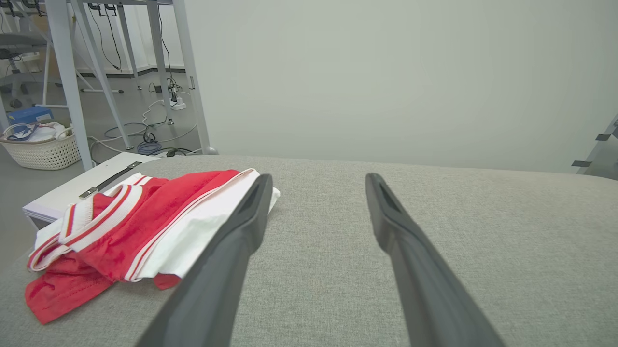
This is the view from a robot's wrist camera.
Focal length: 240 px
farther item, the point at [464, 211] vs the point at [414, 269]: the point at [464, 211]
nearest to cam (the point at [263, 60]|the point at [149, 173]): the point at [149, 173]
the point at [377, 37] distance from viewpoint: 54.5 cm
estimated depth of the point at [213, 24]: 55.2 cm
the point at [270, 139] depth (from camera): 70.8 cm
